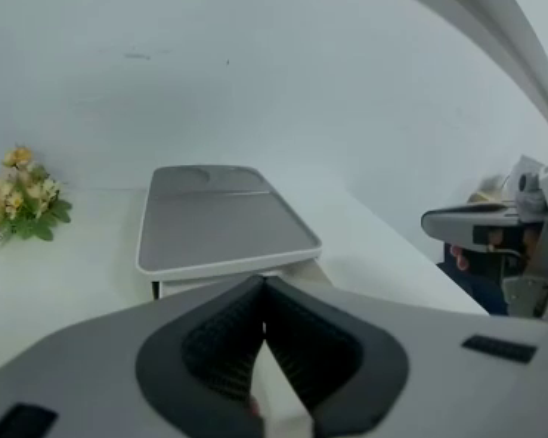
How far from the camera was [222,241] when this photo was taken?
0.777 ft

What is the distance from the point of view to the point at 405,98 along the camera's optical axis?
521mm

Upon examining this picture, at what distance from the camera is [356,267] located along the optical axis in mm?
353

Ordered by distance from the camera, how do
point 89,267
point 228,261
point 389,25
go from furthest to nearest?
point 389,25
point 89,267
point 228,261

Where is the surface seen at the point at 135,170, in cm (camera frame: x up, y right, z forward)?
(9.3, -29.3, 41.0)

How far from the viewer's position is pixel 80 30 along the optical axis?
0.222m

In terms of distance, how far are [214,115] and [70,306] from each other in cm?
39.4

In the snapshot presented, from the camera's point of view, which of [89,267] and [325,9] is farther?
[325,9]

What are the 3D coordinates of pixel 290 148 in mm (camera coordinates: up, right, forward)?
(163, 39, 496)

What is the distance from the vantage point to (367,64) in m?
0.433

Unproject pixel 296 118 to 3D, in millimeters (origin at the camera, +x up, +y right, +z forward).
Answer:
(221, 52, 459)

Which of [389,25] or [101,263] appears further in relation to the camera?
[389,25]

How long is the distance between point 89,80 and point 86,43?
72 mm

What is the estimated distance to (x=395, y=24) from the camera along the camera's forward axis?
0.392 meters

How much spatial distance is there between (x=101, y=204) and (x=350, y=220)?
1.686ft

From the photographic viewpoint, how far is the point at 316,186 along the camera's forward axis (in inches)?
22.90

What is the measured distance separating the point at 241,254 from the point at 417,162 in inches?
28.22

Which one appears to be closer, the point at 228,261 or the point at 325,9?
the point at 228,261

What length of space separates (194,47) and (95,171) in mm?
331

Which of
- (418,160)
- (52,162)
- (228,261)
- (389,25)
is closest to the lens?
(228,261)

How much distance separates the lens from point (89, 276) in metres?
0.243

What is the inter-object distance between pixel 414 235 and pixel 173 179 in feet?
3.195

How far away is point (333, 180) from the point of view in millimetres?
591
